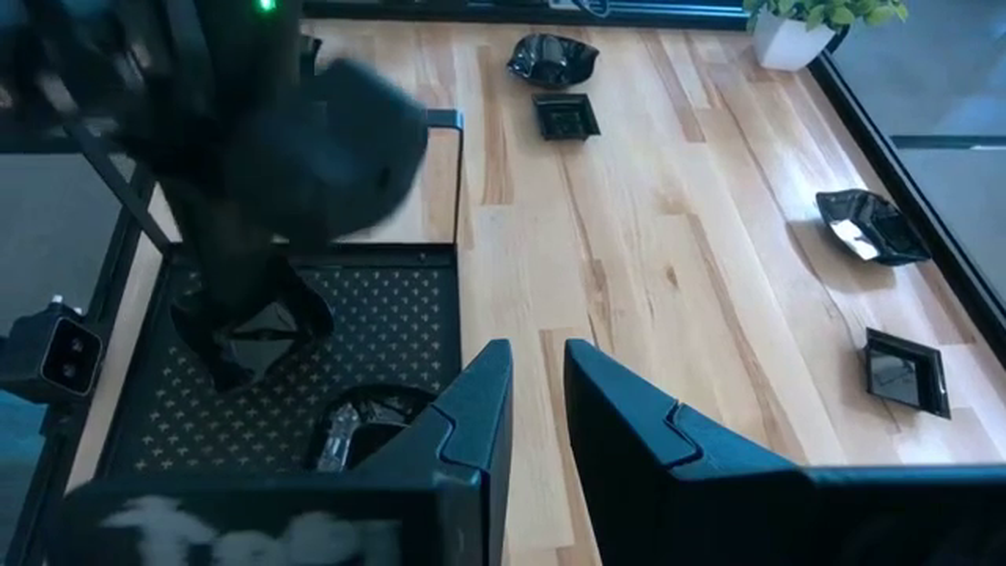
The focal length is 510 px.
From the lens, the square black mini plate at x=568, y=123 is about 528 mm away.
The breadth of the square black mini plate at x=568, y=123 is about 59 mm.
